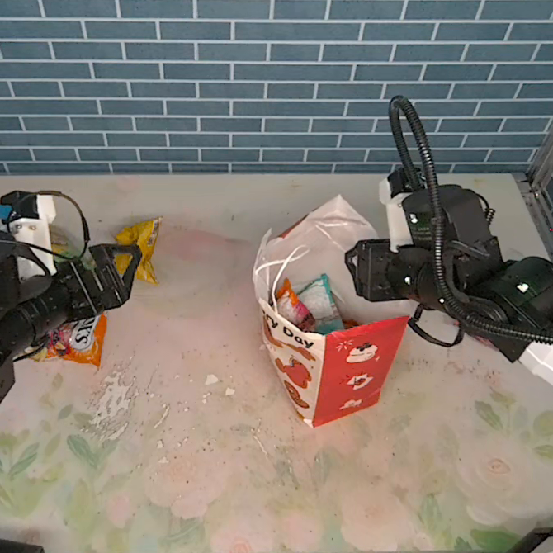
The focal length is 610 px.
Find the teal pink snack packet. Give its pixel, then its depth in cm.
(315, 305), 96.8 cm
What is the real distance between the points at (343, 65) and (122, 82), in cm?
40.4
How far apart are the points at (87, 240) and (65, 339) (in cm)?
41.9
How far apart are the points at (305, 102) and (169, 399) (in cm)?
59.1
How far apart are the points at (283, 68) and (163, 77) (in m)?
0.220
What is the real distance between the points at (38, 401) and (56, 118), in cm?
54.4
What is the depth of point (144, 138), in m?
1.223
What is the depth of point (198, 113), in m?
1.168
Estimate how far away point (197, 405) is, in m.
0.934
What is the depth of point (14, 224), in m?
0.621
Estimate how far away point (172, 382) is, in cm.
95.9
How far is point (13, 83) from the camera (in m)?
1.118
